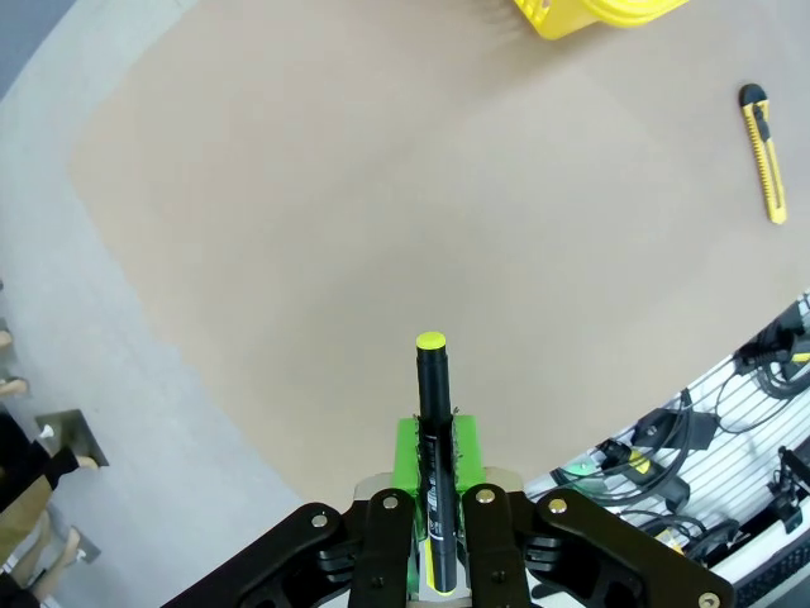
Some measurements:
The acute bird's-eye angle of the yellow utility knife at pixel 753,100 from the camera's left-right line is 74°.
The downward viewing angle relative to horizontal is 73°.
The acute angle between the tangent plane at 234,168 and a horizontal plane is 0°.
